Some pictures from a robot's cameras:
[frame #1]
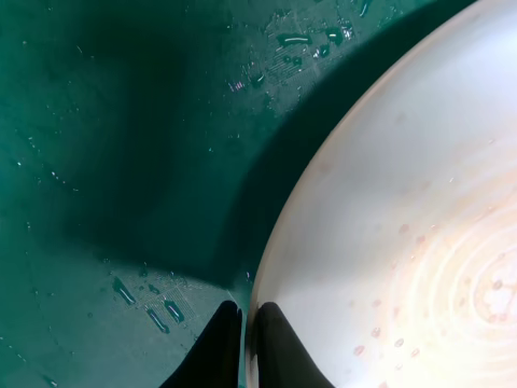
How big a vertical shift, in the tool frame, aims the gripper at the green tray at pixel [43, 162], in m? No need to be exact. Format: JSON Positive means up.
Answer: {"up_m": 0.04}
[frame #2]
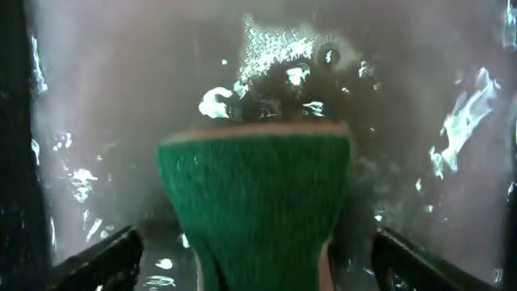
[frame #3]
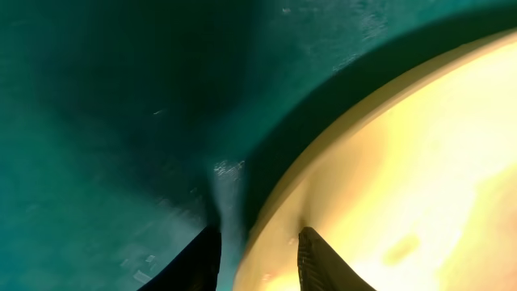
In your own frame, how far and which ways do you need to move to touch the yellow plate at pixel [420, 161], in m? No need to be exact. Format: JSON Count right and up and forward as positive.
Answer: {"right_m": 0.06, "up_m": 0.02, "forward_m": 0.02}
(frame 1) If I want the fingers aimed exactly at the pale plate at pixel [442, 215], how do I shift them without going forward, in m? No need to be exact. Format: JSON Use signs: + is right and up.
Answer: {"right_m": 0.06, "up_m": 0.02}
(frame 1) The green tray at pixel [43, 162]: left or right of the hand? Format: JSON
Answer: {"answer": "left"}
